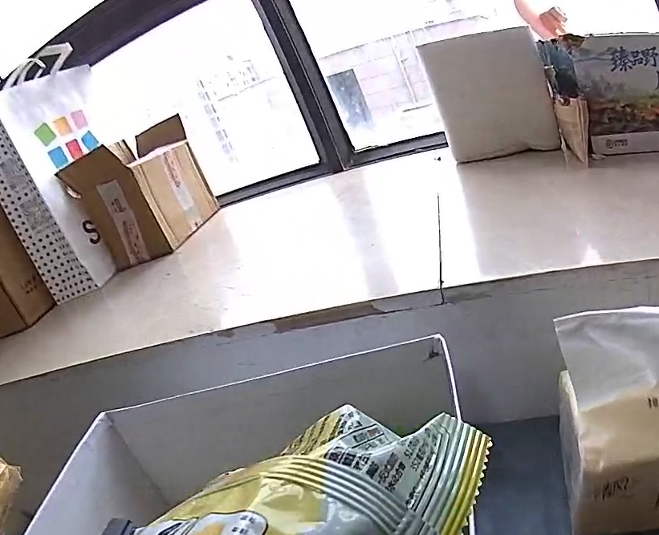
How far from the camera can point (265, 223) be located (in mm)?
724

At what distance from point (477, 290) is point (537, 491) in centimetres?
15.4

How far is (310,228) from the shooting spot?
0.614 m

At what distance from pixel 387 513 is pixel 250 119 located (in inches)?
36.72

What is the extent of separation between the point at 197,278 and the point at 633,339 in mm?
481

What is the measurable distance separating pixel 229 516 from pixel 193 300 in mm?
457

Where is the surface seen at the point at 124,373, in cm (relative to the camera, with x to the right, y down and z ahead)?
(-21.2, 10.4, 46.9)

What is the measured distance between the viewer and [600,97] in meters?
0.532

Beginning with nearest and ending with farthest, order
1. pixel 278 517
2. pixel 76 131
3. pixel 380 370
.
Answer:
1. pixel 278 517
2. pixel 380 370
3. pixel 76 131

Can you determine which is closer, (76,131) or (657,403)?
(657,403)

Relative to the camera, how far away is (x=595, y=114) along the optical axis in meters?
0.542

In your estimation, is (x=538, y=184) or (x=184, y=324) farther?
(x=538, y=184)

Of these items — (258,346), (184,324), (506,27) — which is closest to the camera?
(258,346)

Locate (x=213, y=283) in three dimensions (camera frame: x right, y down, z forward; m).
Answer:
(-0.132, 0.016, 0.554)

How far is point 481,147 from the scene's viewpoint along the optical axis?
2.198ft

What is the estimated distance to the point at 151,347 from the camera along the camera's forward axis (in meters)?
0.447

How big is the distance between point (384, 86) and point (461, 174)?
1.027 ft

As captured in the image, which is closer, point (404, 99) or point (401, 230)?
point (401, 230)

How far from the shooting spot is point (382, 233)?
51.4 cm

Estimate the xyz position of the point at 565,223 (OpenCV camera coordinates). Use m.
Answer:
(0.211, -0.051, 0.411)

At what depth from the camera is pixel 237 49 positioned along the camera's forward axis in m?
0.876

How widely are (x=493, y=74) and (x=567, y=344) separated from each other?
47.4 centimetres

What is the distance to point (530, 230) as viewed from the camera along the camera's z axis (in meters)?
0.416
